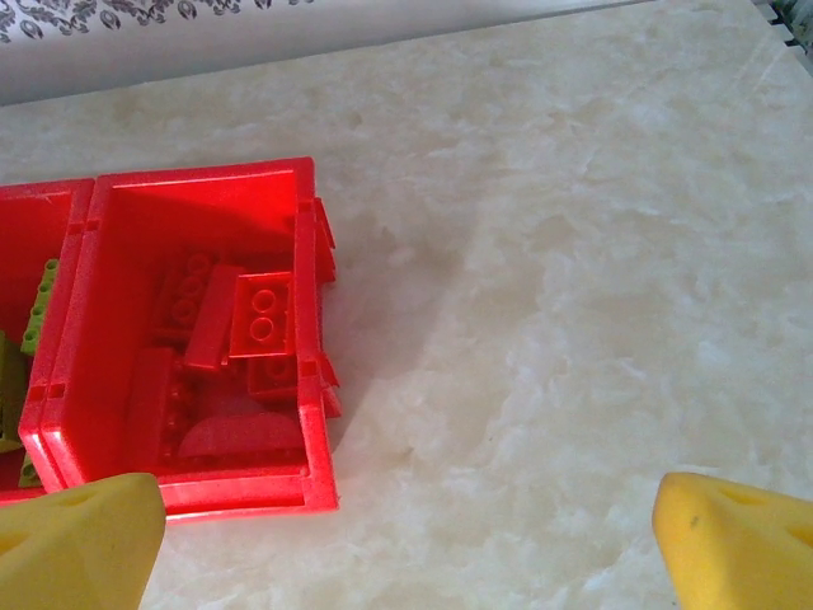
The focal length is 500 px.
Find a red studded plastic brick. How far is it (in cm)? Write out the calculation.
Location: (145, 390)
Endpoints: (173, 170), (182, 518)
Span in pixels = sqrt((182 - 173)**2 + (518 - 170)**2) = 348 px
Actual span ~ 18.1 cm
Distance = focal length * actual span / span in pixels = 500 * 18.1 / 348 = 26.0 cm
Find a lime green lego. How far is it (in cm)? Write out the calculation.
Location: (13, 365)
Endpoints: (13, 345), (13, 450)
Span in pixels = 450 - 345 = 105 px
Actual span ~ 6.1 cm
Distance = focal length * actual span / span in pixels = 500 * 6.1 / 105 = 29.0 cm
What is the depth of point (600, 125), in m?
0.383
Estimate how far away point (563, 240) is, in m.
0.339
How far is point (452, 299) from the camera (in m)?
0.322
